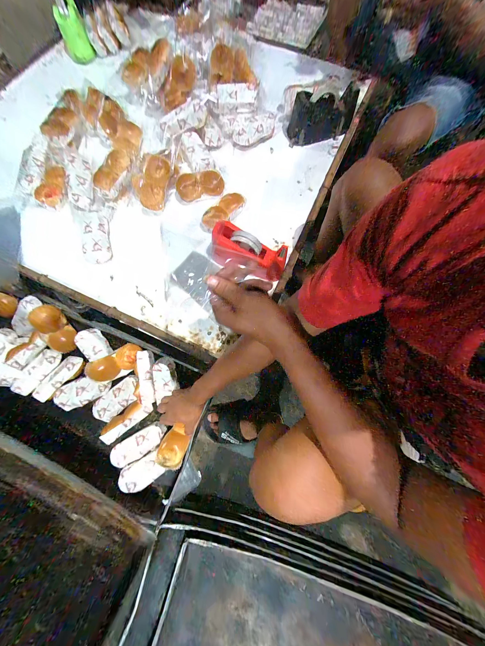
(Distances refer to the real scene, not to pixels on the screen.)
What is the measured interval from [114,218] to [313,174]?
0.72 metres

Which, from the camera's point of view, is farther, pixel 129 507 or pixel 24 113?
pixel 24 113

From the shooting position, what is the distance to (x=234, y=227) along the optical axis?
53.7 cm

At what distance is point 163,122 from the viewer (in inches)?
26.96

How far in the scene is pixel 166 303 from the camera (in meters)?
0.58

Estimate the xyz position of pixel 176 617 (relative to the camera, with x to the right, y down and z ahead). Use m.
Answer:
(-0.160, 0.713, 0.512)

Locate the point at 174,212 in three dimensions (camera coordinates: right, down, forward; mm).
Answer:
(-208, -339, 647)

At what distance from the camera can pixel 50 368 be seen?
0.64 m

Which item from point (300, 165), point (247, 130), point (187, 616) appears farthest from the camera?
point (300, 165)

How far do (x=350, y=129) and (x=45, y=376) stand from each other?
1.22 metres

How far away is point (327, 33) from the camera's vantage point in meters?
0.81

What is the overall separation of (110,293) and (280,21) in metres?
1.82

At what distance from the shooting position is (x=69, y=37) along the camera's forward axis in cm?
88.9

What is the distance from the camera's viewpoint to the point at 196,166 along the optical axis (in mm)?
662

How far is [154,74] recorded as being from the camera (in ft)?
2.19

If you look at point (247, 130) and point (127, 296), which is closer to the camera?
point (127, 296)

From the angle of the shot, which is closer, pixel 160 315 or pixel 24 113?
pixel 160 315

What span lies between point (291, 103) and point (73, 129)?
74.1cm

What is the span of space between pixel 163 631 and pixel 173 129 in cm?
138.6

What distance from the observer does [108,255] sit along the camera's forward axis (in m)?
0.59

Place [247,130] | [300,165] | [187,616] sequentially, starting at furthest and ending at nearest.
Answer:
[300,165] > [247,130] > [187,616]

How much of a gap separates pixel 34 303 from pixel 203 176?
2.079ft

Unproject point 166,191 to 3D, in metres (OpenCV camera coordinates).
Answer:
(-0.223, -0.388, 0.625)
